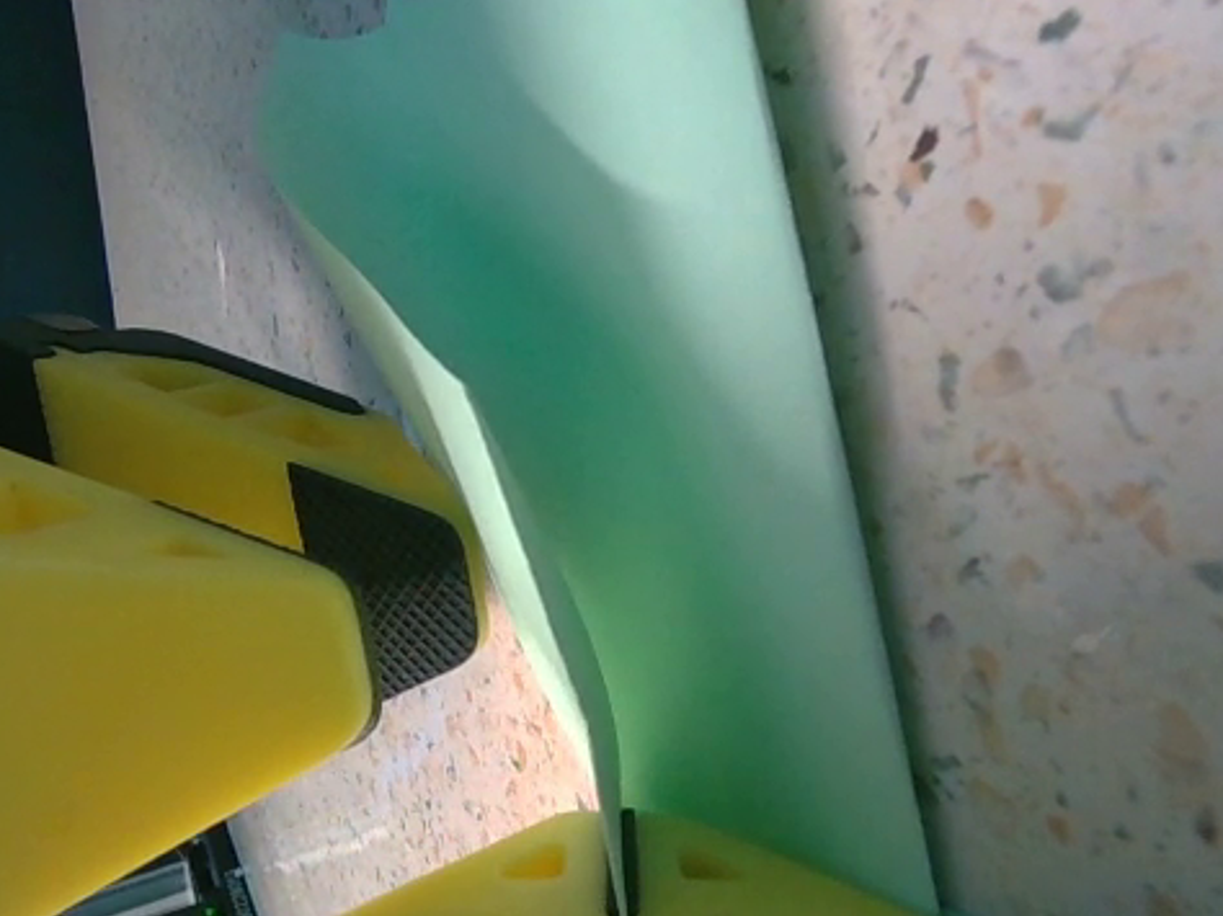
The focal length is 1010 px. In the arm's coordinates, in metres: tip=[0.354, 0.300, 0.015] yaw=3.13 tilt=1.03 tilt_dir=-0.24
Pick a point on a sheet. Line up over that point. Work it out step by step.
Sheet: pixel (636, 328)
Going straight down, the gripper lands at: (697, 841)
Error right in the picture ≈ -0.008 m
Error up in the picture ≈ 0.048 m
Picture right, in the arm's axes = (cos(yaw), sin(yaw)) = (cos(3.13), sin(3.13)) = (-1.000, 0.012)
Picture up, in the arm's axes = (-sin(yaw), cos(yaw)) = (-0.012, -1.000)
Move = error right × picture right + error up × picture up = -0.008 × (-1.000, 0.012) + 0.048 × (-0.012, -1.000) = (0.007, -0.048) m
New position = tip + move = (0.354, 0.300) + (0.007, -0.048) = (0.361, 0.252) m
Distance to move = √(0.007² + (-0.048)²) = 0.049 m
Lined up already (within 0.02 m)? 0.049 ≥ 0.02, so no
